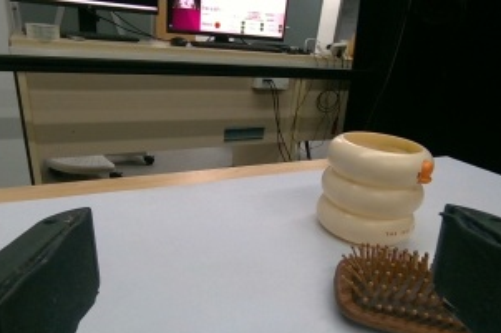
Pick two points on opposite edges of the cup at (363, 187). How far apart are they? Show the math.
Physical span ≈ 9.6 cm
Edge pixels: (323, 180), (422, 198)
Span in pixels = √((422 - 323)² + (198 - 180)²) = 101 px
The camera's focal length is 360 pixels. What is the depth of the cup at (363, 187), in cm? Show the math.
Depth = focal length × physical span / span in pixels = 360 × 9.6 / 101 = 34.2 cm
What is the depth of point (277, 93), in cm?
169.1
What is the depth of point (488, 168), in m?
1.402
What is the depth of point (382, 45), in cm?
146.8
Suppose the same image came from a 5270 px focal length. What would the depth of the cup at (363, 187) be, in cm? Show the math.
Depth = focal length × physical span / span in pixels = 5270 × 9.6 / 101 = 500.9 cm
